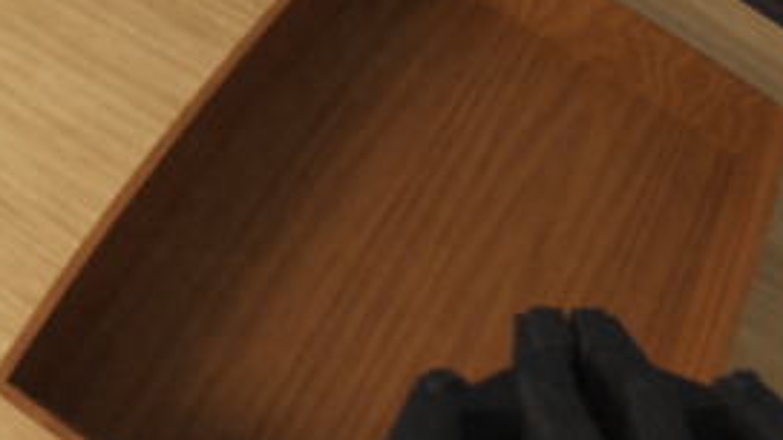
the tray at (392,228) forward offset from the gripper tips along the gripper's axis ... 19 cm
the tray left-right offset from the jaws ... 4 cm left
the point at (257,355) side-to-side offset from the jaws ... 10 cm left
forward TCP travel left to the point at (257,355) ... 14 cm
